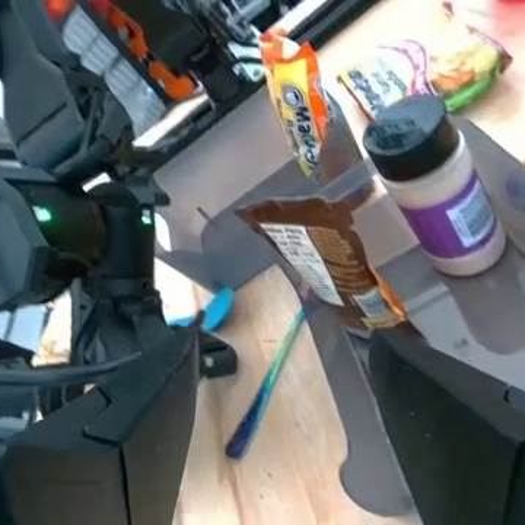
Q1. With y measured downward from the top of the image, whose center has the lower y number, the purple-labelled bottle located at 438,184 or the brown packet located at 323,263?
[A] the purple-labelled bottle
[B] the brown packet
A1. A

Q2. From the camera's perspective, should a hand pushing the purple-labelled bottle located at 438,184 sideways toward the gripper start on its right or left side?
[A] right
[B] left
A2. A

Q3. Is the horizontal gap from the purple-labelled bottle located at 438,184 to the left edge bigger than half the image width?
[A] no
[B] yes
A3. B

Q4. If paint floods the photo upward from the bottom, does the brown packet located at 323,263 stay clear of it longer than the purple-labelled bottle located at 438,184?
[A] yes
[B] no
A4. B

